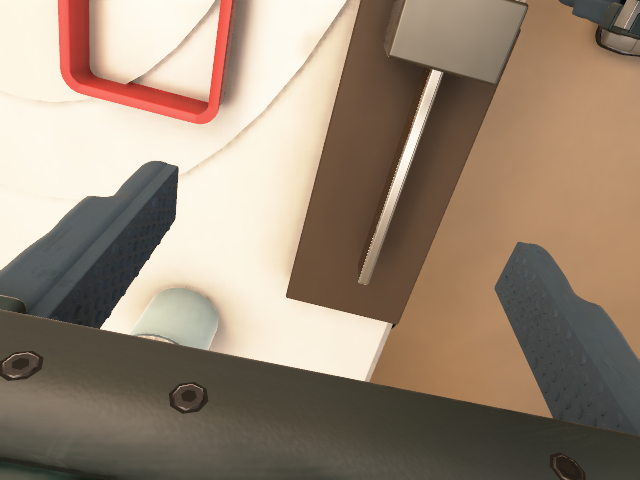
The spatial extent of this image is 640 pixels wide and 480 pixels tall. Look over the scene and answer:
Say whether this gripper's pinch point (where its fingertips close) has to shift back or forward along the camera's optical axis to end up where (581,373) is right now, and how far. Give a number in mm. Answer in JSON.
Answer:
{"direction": "back", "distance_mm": 46}

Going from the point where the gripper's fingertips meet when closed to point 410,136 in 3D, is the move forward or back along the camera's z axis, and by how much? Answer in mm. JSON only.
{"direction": "forward", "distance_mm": 117}

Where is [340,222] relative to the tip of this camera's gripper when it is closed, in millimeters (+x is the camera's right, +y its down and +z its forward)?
(7, -10, 201)

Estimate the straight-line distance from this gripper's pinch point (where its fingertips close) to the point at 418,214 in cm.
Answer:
20.4

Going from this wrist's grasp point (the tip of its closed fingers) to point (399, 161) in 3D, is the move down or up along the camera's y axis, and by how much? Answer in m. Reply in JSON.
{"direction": "up", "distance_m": 0.044}

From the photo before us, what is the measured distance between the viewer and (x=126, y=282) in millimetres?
118

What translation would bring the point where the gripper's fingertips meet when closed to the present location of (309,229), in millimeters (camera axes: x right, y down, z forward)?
(-16, -5, 206)

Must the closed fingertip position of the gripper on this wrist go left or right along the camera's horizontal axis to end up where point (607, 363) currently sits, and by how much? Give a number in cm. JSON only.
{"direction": "right", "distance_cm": 5.7}

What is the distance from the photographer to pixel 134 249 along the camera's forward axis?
0.387 feet

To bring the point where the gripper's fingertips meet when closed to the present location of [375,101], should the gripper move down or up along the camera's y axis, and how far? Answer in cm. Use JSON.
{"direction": "up", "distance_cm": 8.9}

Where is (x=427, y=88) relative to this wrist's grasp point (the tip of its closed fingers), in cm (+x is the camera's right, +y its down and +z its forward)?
(5.1, -8.1, 10.4)

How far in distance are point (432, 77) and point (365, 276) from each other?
13.5 centimetres

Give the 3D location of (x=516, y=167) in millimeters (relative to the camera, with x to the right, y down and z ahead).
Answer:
(527, -194, 1237)

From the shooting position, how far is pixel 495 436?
0.063 m

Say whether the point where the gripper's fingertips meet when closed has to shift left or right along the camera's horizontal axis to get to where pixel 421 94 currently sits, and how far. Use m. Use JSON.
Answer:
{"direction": "right", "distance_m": 0.049}

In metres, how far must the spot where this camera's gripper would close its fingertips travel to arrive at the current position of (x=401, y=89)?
0.184

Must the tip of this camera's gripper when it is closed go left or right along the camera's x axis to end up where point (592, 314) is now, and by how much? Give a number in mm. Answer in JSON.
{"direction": "right", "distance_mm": 62}

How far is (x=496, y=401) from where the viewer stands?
5.397ft
